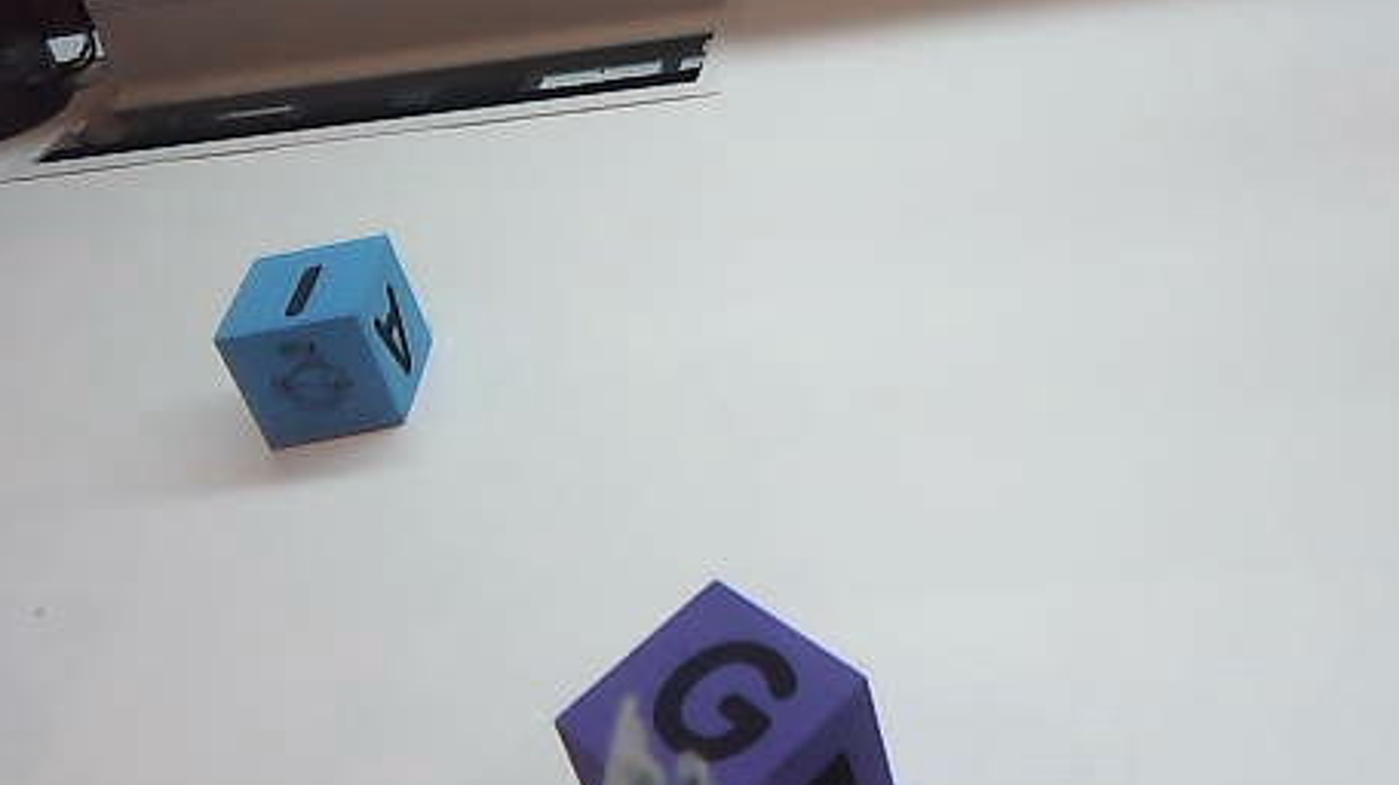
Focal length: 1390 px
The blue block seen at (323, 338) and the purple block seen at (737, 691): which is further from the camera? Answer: the blue block
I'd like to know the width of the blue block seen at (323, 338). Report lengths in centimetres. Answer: 7.1 centimetres
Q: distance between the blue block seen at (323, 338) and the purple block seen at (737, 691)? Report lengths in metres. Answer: 0.235 metres
